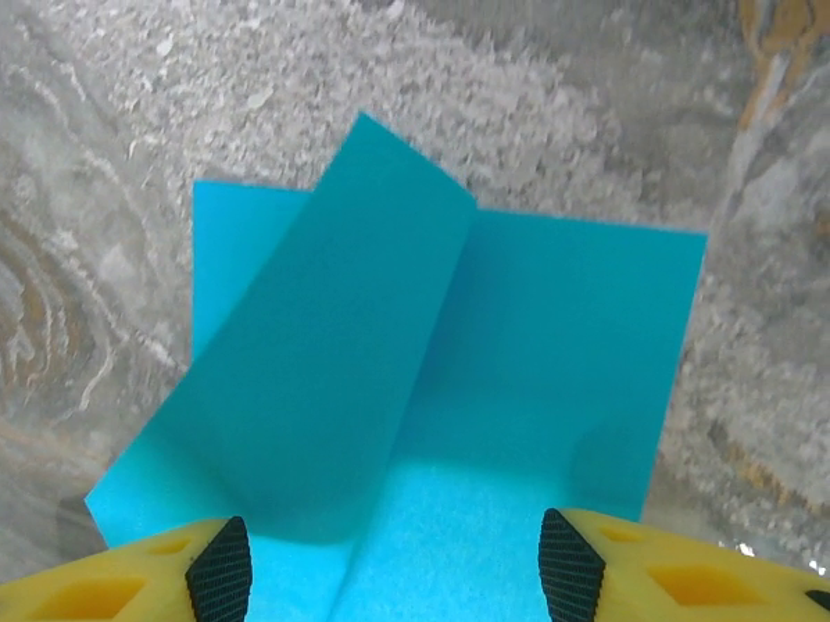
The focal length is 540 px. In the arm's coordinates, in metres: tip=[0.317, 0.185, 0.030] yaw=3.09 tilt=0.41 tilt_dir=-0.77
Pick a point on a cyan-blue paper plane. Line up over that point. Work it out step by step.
Cyan-blue paper plane: at (428, 368)
Going straight down, the gripper lands at: (418, 495)
Error right in the image ~ 0.002 m
Error up in the image ~ 0.026 m
Image right, in the arm's axes = (cos(yaw), sin(yaw)) = (cos(3.09), sin(3.09)) = (-0.999, 0.052)
Image up, in the arm's axes = (-sin(yaw), cos(yaw)) = (-0.052, -0.999)
Move = error right * image right + error up * image up = 0.002 * (-0.999, 0.052) + 0.026 * (-0.052, -0.999) = (-0.003, -0.026) m
New position = tip + move = (0.317, 0.185) + (-0.003, -0.026) = (0.314, 0.159) m
Distance to move = sqrt((-0.003)**2 + (-0.026)**2) = 0.026 m
Lined up before moving (within 0.02 m)? 0.026 >= 0.02, so no
